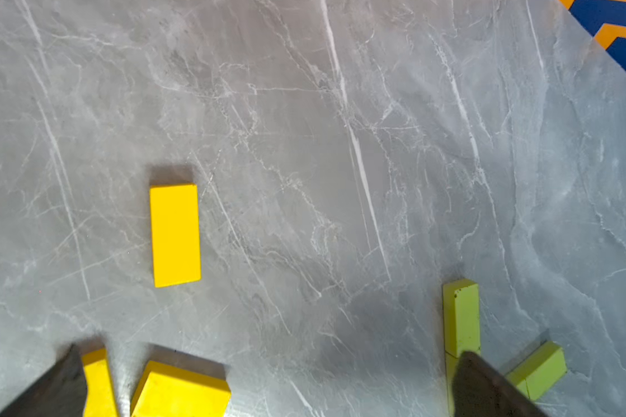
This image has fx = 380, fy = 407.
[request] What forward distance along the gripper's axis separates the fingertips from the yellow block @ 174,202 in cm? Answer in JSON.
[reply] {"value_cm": 14.2}
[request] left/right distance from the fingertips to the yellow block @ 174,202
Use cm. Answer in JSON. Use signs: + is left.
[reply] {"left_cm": 6.3}
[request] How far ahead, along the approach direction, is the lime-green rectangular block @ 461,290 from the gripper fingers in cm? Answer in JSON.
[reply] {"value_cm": 19.1}
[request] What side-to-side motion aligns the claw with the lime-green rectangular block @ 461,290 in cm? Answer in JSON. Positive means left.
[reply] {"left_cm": -17.2}
